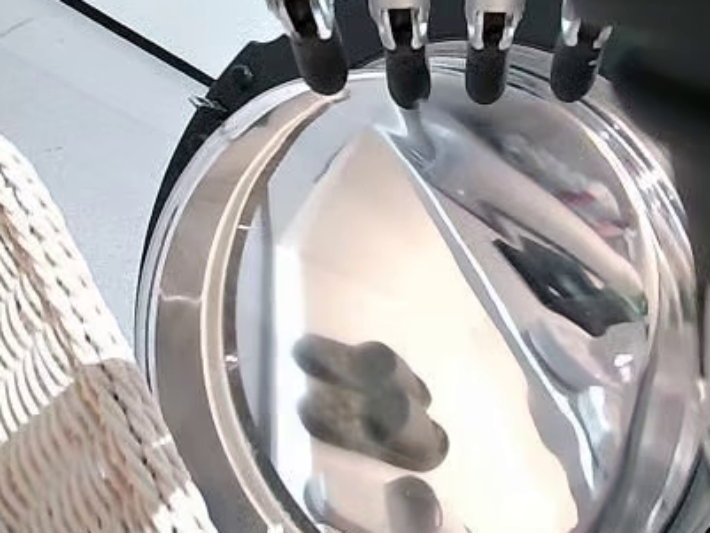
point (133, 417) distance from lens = 207 millimeters
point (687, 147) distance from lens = 59 millimeters
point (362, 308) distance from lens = 275 millimeters
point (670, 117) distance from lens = 59 millimeters
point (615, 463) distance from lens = 223 millimeters
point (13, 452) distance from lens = 226 millimeters
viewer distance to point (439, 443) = 257 millimeters
